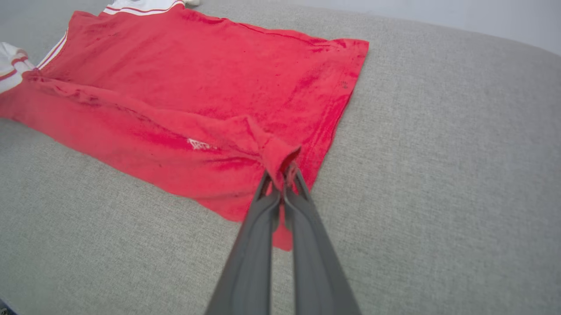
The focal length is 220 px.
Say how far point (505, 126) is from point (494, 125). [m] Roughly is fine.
0.01m
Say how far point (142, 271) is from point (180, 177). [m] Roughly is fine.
0.08m
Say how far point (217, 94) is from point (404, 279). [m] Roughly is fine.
0.24m
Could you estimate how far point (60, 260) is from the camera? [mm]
181mm
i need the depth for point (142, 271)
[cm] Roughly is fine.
17cm
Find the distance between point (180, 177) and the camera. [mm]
194mm
